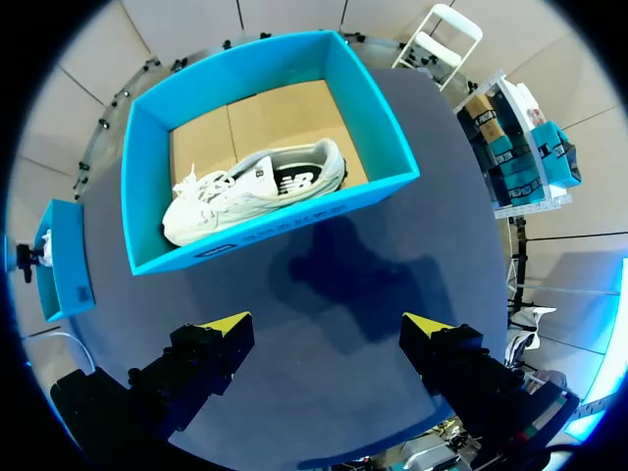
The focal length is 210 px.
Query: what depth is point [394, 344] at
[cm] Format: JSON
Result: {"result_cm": 34.7}
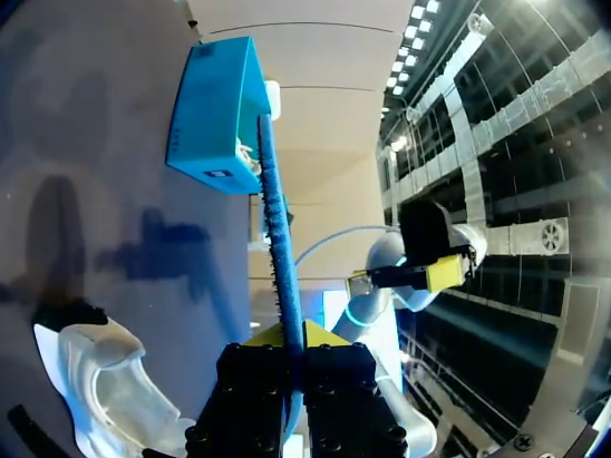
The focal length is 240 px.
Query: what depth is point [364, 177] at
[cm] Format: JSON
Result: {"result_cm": 262.4}
